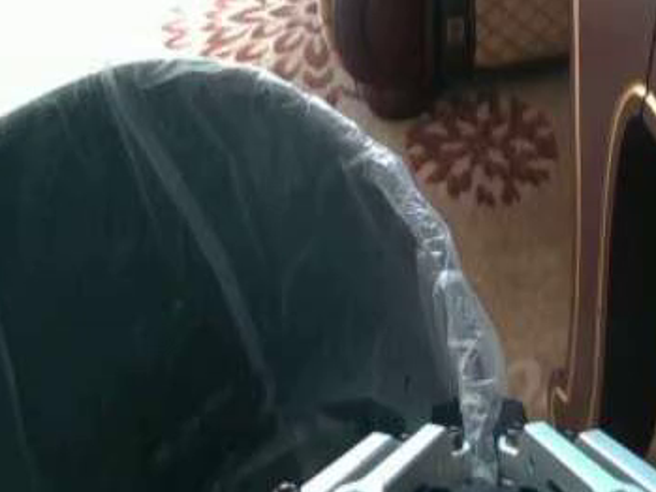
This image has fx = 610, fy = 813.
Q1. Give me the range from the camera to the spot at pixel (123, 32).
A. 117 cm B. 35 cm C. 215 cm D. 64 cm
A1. A. 117 cm

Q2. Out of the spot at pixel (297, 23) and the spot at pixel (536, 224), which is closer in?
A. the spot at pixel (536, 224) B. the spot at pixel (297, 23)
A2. A. the spot at pixel (536, 224)

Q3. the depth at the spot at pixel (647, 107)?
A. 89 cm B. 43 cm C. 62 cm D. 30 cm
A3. D. 30 cm

